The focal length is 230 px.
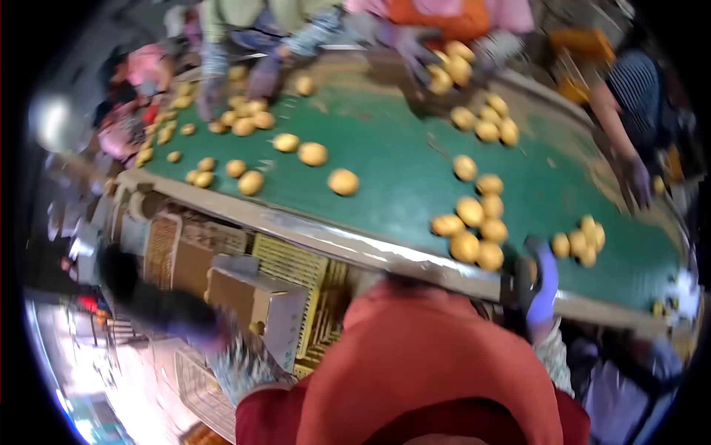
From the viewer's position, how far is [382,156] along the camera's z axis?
0.475 meters

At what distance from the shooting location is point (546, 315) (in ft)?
0.842

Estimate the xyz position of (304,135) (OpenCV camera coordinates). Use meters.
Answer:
(-0.154, -0.239, 0.512)

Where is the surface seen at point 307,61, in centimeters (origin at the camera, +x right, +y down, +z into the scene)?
(-18.2, -52.7, 53.7)

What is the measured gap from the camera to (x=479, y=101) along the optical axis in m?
0.443

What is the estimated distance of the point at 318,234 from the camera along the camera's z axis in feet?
1.342

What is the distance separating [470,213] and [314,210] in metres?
0.324

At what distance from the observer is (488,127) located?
422mm

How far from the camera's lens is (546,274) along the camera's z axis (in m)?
0.260

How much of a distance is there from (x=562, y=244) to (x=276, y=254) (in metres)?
0.965

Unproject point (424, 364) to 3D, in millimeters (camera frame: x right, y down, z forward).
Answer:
(61, 139, 205)

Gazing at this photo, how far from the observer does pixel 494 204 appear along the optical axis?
0.389 meters

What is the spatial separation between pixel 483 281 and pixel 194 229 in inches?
39.64

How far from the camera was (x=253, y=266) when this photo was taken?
86.2cm

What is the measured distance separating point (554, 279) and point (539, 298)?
41 mm

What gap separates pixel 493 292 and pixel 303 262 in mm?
695

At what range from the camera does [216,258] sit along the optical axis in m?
0.812
